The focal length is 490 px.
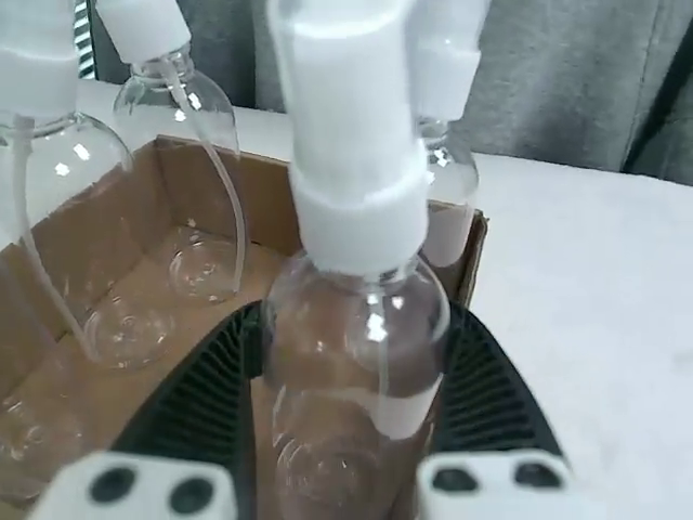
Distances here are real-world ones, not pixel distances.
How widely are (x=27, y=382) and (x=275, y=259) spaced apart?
4.47 inches

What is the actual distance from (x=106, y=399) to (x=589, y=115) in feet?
0.966

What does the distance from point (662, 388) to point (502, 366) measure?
149mm

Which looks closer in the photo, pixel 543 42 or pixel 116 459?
pixel 116 459

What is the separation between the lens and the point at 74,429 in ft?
0.583

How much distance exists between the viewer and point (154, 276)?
22.0 cm

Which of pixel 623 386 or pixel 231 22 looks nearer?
pixel 623 386

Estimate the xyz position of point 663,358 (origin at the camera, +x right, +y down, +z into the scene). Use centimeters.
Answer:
(13.9, 4.4, 22.2)

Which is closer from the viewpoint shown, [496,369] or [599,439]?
[496,369]

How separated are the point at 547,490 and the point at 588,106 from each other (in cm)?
27.4

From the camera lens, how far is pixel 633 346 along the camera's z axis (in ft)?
0.743

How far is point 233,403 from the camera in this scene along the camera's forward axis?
99mm

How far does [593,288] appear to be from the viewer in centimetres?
25.2

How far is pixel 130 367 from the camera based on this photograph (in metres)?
0.198

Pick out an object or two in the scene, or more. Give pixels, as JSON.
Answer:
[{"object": "clear plastic spray bottle", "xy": [364, 314]}]

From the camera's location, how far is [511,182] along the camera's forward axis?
31.7 cm

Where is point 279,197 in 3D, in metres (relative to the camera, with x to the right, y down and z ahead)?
(-0.035, -0.029, 0.225)

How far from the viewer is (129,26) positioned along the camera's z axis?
14.1cm
